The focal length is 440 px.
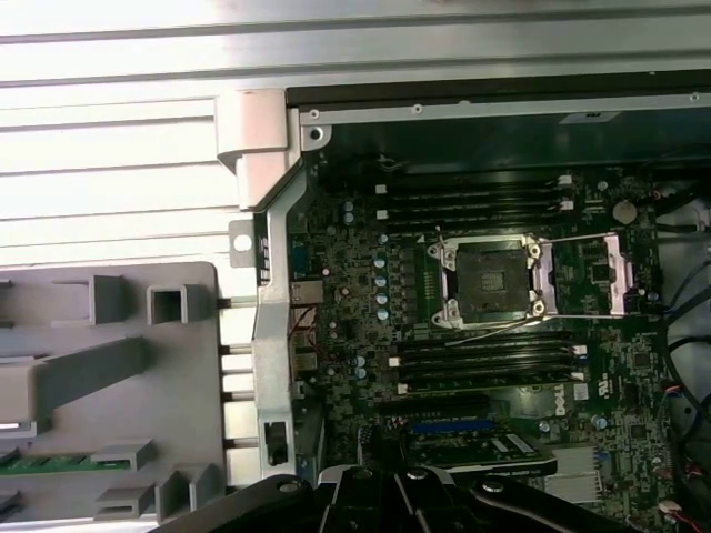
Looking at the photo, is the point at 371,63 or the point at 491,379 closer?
the point at 491,379

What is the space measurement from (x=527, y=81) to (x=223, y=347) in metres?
0.297

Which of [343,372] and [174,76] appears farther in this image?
[174,76]

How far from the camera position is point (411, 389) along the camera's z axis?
0.348m

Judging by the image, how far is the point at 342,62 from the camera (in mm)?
378

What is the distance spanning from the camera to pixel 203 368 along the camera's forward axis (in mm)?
368

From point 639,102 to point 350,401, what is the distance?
0.275 meters

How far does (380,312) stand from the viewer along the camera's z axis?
1.146 ft

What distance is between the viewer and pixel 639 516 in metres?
0.357

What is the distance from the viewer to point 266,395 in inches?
8.07

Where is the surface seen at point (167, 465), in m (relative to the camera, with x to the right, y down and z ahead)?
(-0.156, 0.161, 0.364)

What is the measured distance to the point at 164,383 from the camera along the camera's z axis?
1.203ft

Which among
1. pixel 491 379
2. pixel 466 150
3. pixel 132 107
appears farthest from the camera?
pixel 132 107

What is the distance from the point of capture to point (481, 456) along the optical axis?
0.968 feet

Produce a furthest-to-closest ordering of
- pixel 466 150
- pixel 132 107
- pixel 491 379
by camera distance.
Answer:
pixel 132 107
pixel 491 379
pixel 466 150

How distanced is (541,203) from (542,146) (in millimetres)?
79

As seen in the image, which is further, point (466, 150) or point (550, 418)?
point (550, 418)

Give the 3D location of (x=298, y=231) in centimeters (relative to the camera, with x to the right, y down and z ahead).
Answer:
(-4.5, -3.3, 35.6)

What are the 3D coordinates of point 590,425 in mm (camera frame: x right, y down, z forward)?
(194, 126, 358)

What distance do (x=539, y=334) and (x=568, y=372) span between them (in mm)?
36

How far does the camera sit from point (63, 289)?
366 mm

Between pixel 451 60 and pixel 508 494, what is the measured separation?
36.9cm

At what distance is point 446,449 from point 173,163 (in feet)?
1.039
